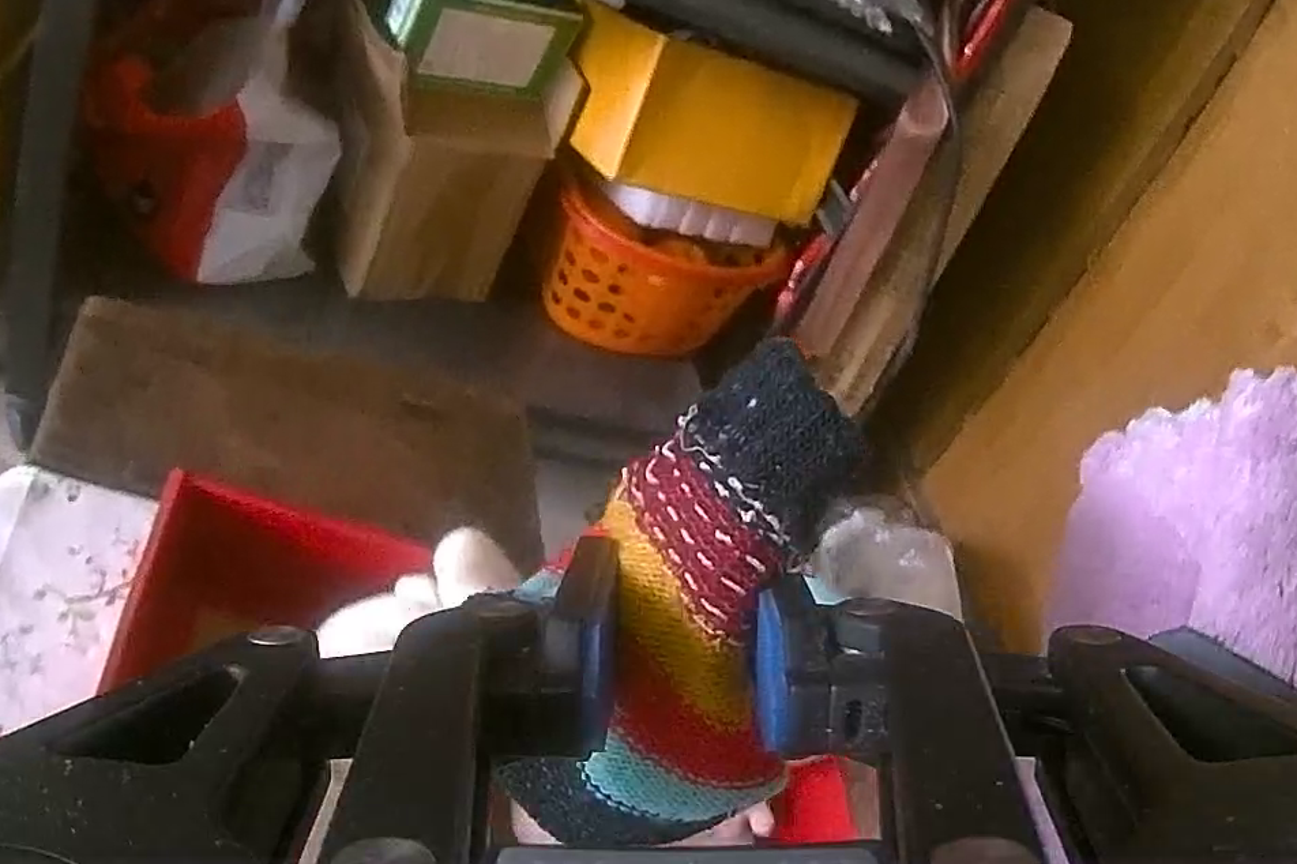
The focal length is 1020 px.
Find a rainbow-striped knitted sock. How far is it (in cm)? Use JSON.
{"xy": [718, 566], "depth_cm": 12.1}
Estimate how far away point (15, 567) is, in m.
0.351
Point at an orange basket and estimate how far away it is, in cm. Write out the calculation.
Position in the image: (650, 281)
Edge pixels: (550, 252), (736, 310)
Apparent size = √((736 − 550)² + (310 − 252)²) = 195 px
Physical size ≈ 17.4 cm
Depth = focal length × physical size / apparent size = 1020 × 17.4 / 195 = 91.0 cm
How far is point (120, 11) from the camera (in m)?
0.602
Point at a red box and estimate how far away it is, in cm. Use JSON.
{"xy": [215, 566], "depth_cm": 38.0}
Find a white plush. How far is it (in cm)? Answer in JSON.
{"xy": [459, 566], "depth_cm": 36.5}
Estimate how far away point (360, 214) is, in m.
0.762
